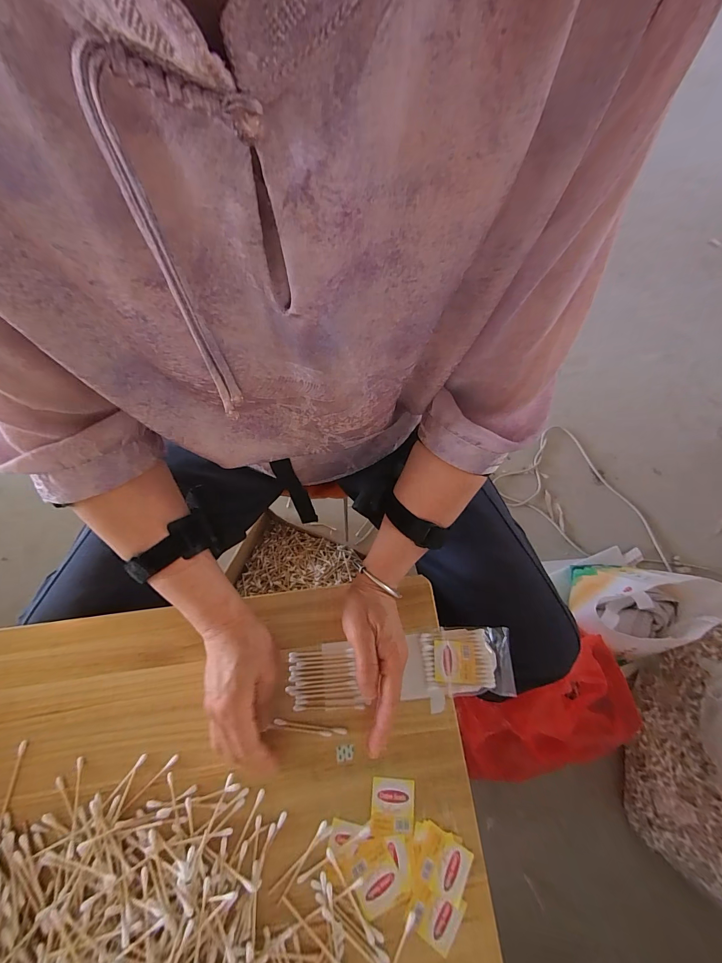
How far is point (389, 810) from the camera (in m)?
0.343
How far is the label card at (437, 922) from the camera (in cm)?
31.5
